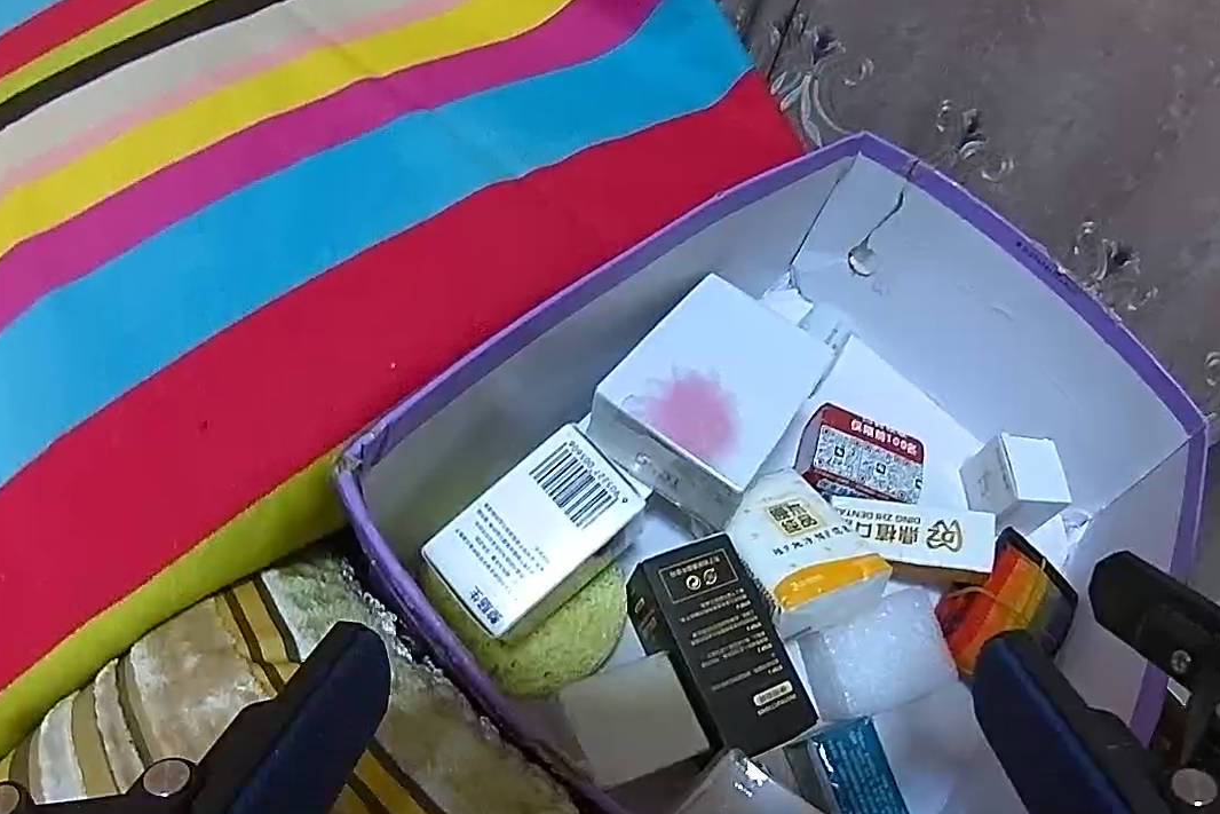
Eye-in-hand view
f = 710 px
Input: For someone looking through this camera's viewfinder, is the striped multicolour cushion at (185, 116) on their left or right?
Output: left
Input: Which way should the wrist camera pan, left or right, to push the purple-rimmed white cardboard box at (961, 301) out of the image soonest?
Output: left
